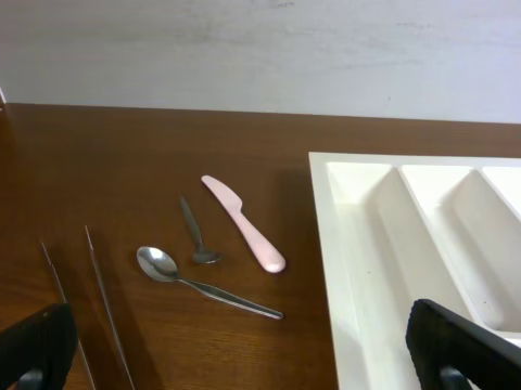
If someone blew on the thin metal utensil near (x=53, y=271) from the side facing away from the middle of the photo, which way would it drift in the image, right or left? right
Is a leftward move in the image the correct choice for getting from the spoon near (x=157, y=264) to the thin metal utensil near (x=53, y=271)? yes
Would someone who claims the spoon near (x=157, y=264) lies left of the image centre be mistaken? no
